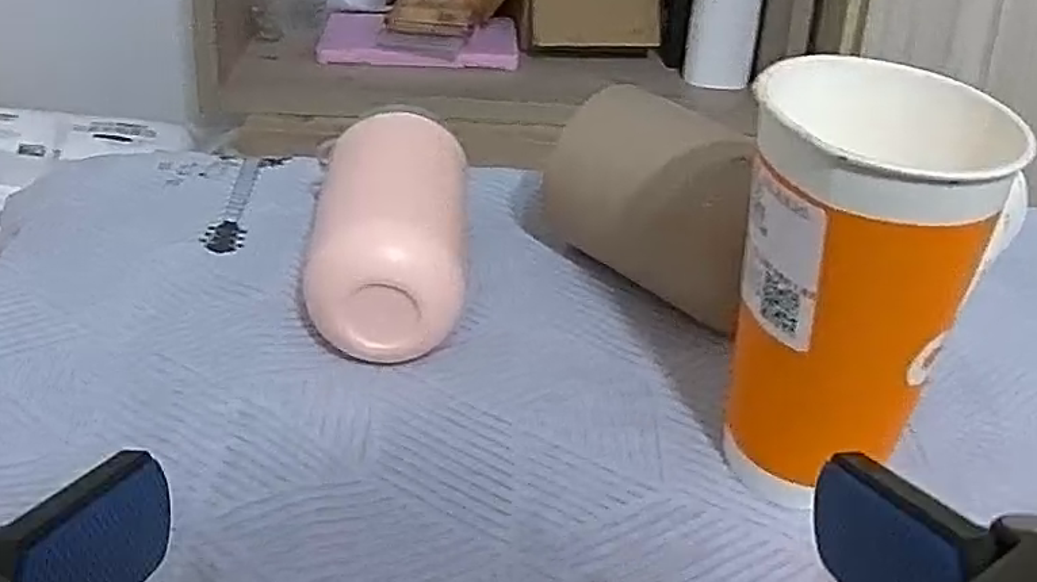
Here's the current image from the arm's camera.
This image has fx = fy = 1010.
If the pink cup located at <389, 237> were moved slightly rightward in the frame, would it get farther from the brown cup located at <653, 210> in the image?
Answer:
No
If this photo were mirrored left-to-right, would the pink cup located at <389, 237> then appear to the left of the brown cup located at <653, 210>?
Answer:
No
